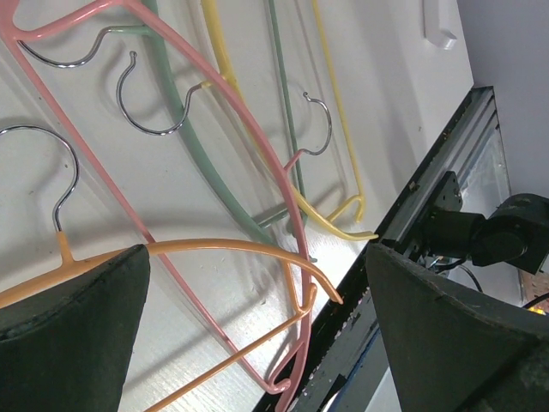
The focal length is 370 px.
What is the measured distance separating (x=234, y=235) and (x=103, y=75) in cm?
15.0

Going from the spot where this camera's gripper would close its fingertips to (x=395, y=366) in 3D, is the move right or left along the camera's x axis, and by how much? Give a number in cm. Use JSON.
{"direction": "right", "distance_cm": 4.6}

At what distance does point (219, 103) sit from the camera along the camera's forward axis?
0.922 ft

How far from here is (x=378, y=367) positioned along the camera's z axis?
0.46m

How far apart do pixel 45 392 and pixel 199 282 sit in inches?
8.15

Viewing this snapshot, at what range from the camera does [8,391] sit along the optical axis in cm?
6.4

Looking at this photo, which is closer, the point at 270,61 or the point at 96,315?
the point at 96,315

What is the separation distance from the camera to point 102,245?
230mm

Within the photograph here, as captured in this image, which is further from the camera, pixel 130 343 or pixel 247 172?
pixel 247 172

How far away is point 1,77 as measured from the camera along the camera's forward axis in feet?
0.62

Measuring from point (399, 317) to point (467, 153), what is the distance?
570 mm

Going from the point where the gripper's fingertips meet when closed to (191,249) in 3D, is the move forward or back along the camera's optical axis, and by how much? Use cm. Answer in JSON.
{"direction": "forward", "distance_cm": 10.4}

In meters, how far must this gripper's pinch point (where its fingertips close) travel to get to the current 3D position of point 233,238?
0.15

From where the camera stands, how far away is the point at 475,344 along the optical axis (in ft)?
0.25

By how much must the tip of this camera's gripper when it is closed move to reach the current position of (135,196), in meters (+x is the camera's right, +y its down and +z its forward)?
(-0.086, -0.024, 0.093)

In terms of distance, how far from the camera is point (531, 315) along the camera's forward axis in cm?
8.1

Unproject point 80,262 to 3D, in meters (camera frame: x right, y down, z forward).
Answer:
(-0.112, 0.032, 0.208)

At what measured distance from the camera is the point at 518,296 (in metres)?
0.86

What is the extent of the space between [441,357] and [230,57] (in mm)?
258

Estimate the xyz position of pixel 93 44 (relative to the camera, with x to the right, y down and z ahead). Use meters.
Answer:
(-0.109, -0.097, 0.217)

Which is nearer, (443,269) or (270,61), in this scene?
(270,61)

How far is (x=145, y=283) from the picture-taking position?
0.14 m

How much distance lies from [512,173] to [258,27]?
646 mm

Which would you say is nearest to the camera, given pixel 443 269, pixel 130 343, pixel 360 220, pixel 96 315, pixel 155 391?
pixel 96 315

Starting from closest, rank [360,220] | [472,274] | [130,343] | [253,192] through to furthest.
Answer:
1. [130,343]
2. [253,192]
3. [360,220]
4. [472,274]

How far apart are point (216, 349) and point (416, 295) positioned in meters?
0.23

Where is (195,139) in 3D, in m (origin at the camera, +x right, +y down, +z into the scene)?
(-0.057, -0.047, 0.260)
